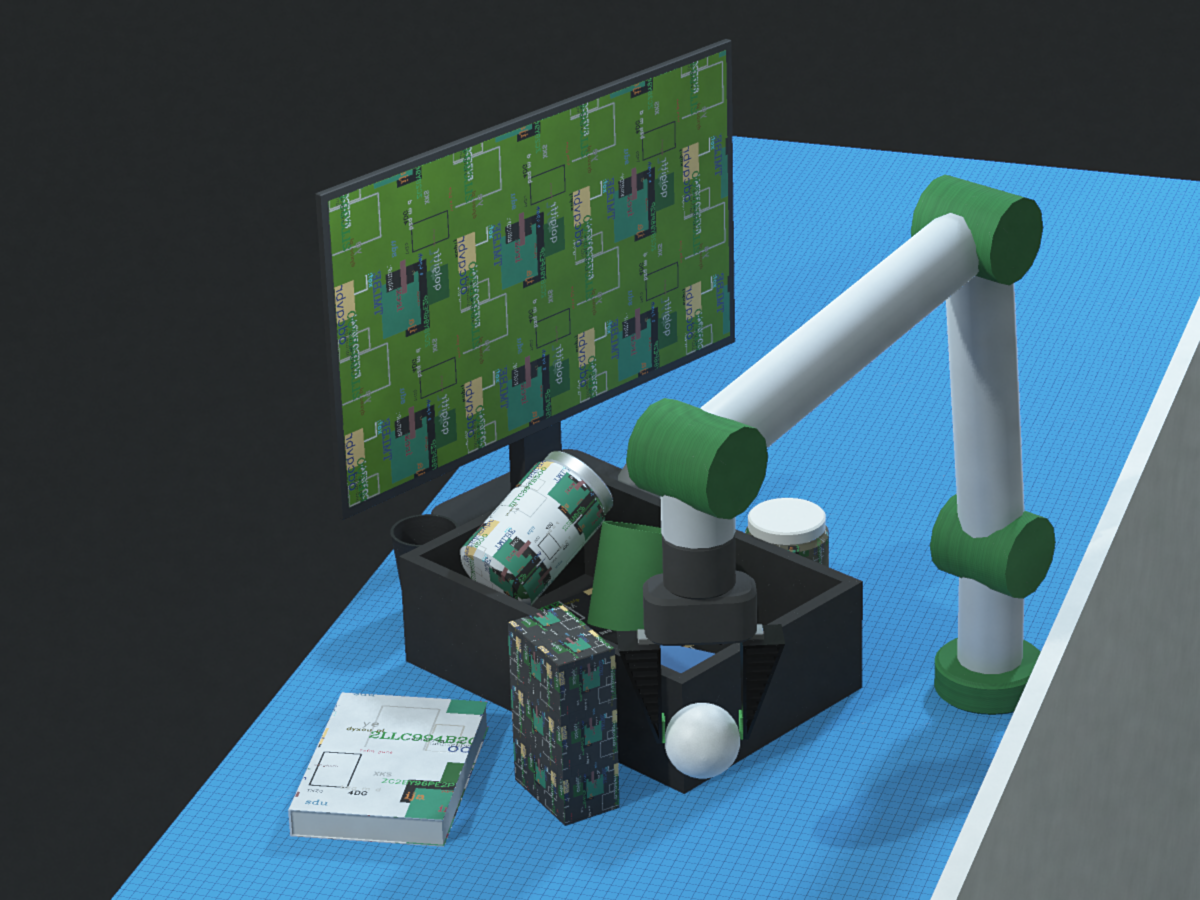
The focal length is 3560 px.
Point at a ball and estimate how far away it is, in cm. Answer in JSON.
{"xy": [702, 740], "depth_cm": 311.4}
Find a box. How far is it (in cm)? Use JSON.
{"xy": [564, 714], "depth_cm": 324.4}
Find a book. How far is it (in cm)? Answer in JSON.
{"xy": [390, 770], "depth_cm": 333.8}
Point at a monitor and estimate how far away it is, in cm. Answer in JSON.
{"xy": [526, 280], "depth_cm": 372.2}
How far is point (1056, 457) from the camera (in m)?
3.94
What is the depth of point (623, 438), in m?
4.01
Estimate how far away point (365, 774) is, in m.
3.33
